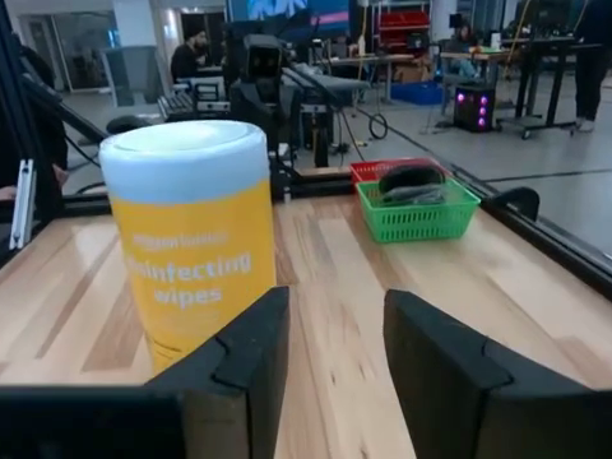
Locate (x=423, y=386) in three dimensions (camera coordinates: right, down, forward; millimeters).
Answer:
(23, 30, 80)

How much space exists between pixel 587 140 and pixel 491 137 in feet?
3.118

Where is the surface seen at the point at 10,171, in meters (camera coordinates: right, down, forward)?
(-0.613, -0.120, 0.839)

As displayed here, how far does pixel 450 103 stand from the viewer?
604.7 cm

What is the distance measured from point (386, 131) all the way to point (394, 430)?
16.220 feet

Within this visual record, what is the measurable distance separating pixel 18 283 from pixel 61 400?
0.603m

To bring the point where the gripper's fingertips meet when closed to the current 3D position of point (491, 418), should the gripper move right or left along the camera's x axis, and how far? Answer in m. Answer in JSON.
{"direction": "right", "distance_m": 0.017}

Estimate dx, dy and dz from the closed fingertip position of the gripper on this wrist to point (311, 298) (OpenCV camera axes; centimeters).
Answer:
(-0.2, 6.0, 35.9)

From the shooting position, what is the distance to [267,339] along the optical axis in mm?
74

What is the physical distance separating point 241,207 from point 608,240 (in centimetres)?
282.2

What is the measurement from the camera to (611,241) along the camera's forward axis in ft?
7.937

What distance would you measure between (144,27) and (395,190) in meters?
4.260

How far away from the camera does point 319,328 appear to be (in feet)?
1.379

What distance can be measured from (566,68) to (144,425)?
6274mm

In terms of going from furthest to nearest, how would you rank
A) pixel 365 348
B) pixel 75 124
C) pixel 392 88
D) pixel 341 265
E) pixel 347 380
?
pixel 392 88 > pixel 75 124 > pixel 341 265 > pixel 365 348 > pixel 347 380

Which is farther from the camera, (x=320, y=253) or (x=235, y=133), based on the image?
(x=320, y=253)

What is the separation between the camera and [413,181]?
59.7cm

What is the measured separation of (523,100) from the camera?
527.7 cm

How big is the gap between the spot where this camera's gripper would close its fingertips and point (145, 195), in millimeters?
162

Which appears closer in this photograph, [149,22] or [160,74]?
[160,74]

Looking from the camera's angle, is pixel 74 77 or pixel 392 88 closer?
pixel 74 77

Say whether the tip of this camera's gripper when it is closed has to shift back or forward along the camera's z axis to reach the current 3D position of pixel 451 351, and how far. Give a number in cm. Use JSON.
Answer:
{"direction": "back", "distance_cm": 3.9}

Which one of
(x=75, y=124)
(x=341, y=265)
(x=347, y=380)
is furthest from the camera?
(x=75, y=124)

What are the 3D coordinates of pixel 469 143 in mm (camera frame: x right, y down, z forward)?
(1820, -957, 4621)

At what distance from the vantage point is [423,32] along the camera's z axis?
17.004 ft

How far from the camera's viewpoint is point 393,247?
571 millimetres

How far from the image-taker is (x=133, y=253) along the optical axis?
0.818 ft
